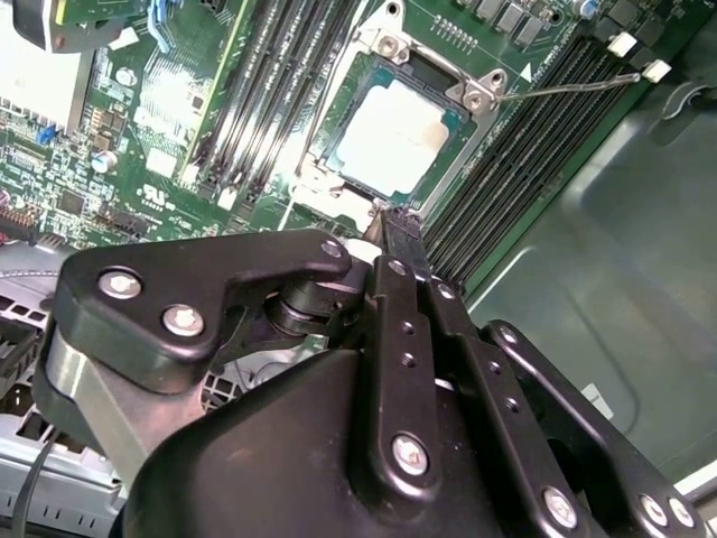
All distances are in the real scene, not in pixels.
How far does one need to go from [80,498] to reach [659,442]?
0.28 meters

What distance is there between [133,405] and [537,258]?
0.21 m

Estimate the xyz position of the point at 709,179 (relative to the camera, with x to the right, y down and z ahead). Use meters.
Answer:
(0.129, -0.032, 0.161)

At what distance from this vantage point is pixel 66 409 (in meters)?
0.08

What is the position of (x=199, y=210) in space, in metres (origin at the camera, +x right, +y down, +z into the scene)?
(-0.084, -0.030, 0.237)

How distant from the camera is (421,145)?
20.8cm

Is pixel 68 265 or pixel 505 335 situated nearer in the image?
pixel 68 265

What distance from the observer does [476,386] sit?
8.8cm

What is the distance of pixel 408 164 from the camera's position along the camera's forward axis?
213mm

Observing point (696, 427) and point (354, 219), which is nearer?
point (696, 427)

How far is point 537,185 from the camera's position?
0.23 m

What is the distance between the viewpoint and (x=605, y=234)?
19.4 cm

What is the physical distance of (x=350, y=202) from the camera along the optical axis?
0.23 metres

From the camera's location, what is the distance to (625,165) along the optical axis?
0.666 ft

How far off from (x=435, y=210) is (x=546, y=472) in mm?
175

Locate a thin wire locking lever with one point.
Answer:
(571, 87)

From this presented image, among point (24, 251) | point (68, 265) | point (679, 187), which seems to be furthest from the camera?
point (24, 251)

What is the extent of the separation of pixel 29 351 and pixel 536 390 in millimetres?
234
